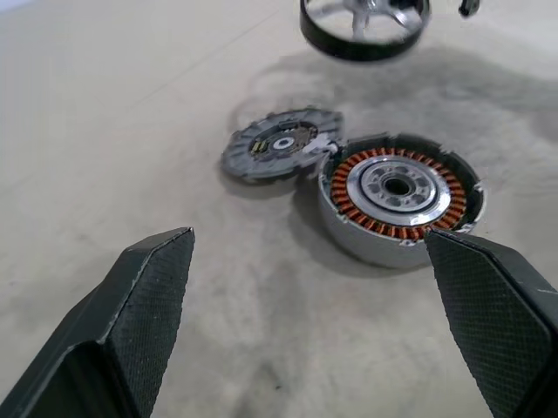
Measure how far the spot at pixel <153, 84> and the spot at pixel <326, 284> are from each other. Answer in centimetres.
27.4
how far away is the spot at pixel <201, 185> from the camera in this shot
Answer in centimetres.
23.7
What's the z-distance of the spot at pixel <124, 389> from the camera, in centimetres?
6.1
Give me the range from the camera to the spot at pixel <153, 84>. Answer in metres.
0.339
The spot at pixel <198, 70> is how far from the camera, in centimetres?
35.3
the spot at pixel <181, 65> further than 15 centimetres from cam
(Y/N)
Y.
